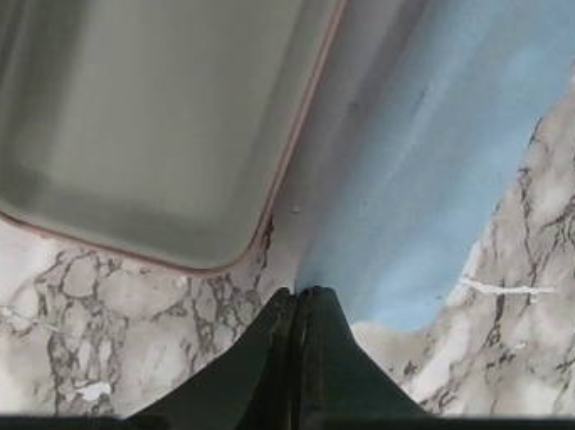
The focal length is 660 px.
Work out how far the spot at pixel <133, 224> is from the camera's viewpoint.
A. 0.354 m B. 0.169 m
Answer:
B
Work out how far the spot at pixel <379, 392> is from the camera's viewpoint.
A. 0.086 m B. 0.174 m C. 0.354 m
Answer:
A
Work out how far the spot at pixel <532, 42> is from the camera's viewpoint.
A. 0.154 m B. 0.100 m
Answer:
A
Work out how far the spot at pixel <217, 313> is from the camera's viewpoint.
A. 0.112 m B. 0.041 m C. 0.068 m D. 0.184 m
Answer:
D
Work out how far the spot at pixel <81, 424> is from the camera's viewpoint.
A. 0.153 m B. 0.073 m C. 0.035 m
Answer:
C
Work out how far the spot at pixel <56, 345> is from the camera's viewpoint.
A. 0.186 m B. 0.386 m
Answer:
A
